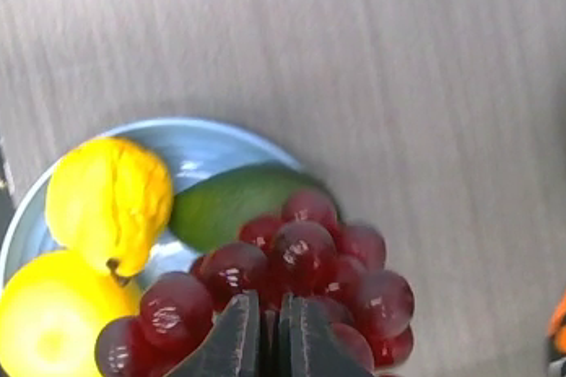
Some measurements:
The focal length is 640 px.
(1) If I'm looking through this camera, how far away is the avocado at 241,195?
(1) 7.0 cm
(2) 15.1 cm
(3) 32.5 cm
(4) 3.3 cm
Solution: 3
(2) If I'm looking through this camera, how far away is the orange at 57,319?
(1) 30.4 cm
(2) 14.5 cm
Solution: 1
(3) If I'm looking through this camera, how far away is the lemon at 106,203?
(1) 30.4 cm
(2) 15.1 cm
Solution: 1
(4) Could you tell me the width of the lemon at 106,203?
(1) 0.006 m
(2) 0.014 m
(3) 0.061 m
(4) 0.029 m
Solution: 3
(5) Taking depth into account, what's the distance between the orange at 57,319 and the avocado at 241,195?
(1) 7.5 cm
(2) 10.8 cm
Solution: 2
